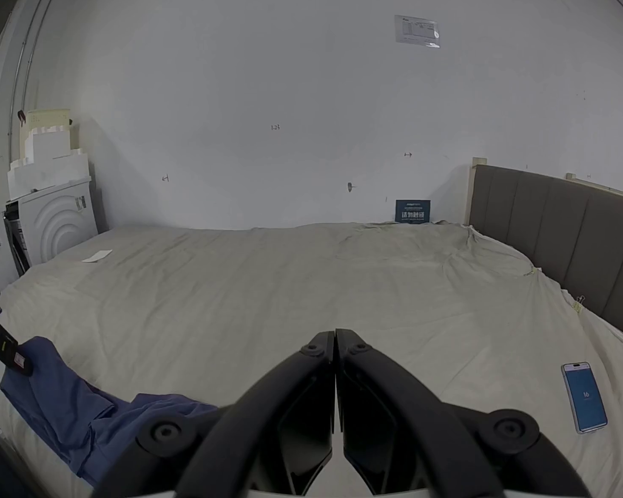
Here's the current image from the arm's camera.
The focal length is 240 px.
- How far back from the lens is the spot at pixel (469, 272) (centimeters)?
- 57.7 centimeters.
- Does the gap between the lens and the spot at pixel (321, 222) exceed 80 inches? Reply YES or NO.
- NO.
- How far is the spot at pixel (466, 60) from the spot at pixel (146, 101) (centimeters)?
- 169.6 centimeters.
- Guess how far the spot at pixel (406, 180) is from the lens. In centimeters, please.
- 102.6 centimeters.
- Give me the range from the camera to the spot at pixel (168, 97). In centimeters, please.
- 96.3 centimeters.
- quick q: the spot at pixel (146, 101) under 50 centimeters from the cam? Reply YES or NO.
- NO.
